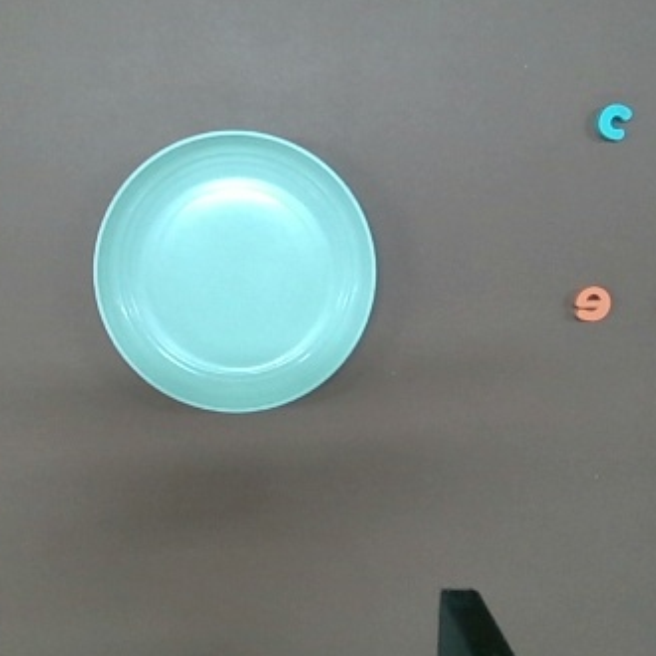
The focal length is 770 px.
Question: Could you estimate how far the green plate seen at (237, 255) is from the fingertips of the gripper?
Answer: 15.9 in.

